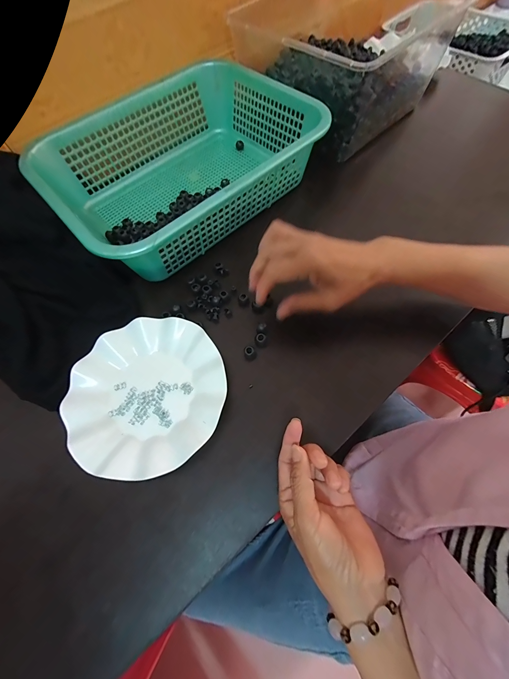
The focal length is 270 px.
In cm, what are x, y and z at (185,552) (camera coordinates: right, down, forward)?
(-6.8, 21.1, 26.6)

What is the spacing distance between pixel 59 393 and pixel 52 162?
35.1 cm

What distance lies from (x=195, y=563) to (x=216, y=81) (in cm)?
70.8

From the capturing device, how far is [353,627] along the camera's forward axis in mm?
201

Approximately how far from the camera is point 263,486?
0.288m

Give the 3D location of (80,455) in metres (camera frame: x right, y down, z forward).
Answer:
(-0.188, 0.125, 0.290)

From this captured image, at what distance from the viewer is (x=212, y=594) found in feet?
1.447

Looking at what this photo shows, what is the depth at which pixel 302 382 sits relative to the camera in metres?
0.338

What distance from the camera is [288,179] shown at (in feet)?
1.389

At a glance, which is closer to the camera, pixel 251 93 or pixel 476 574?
pixel 476 574

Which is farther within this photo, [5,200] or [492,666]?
[5,200]

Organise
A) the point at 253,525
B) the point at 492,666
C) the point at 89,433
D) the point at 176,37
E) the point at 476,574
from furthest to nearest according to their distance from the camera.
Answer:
the point at 176,37, the point at 89,433, the point at 253,525, the point at 476,574, the point at 492,666

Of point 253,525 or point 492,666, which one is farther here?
point 253,525

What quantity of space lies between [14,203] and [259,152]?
389 mm

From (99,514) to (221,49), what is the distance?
0.749 metres

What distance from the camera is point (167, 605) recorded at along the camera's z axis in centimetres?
24.8

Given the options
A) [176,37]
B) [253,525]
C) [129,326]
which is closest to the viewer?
[253,525]

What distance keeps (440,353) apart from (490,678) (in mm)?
603

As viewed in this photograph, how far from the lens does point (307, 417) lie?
0.318 metres

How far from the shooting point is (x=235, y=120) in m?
0.509

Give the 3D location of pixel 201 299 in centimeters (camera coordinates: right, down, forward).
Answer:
(-7.5, -5.7, 37.8)

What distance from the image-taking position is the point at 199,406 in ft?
1.038

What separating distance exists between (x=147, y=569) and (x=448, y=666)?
0.246 metres
